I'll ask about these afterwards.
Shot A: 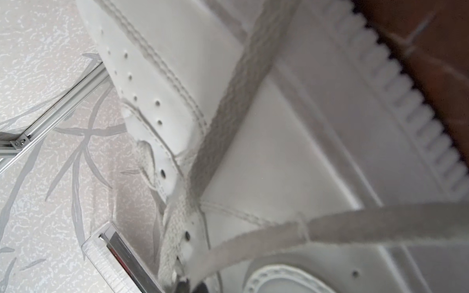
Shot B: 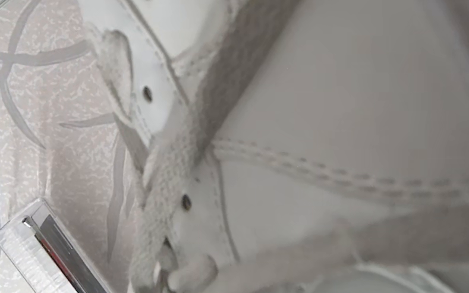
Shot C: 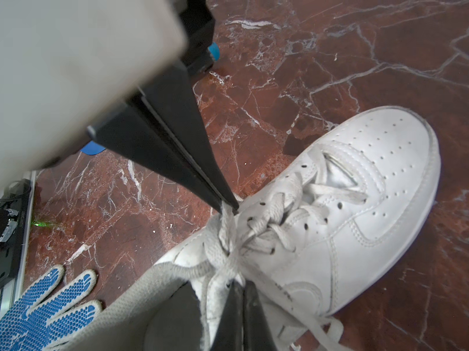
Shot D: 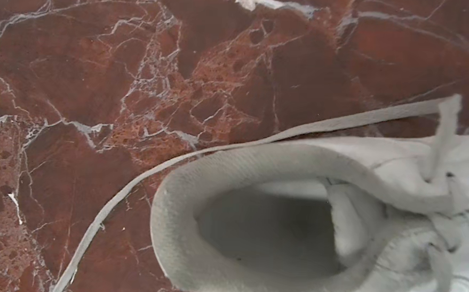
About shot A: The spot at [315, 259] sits 0.081 m from the camera.
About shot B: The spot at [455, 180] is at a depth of 0.066 m.
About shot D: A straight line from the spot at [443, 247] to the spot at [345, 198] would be 0.043 m long.
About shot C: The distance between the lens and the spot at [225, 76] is 0.318 m.
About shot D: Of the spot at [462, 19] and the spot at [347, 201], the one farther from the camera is the spot at [462, 19].
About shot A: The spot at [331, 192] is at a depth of 0.077 m.
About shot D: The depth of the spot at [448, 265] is 0.137 m.
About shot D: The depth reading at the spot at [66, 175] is 0.283 m.
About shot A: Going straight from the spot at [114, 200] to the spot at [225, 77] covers 0.735 m.
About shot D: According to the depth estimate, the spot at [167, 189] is 0.141 m from the camera.
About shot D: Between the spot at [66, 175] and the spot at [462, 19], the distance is 0.312 m.
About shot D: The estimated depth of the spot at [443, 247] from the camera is 0.142 m.
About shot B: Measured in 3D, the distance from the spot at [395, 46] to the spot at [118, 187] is 0.720 m.
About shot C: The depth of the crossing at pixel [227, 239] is 0.094 m.
